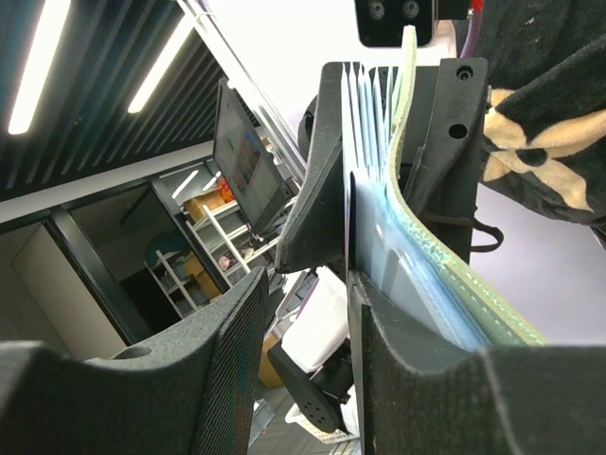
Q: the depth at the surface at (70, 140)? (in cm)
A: 354 cm
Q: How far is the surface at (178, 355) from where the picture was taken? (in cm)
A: 7 cm
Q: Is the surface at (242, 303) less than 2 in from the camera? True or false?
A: False
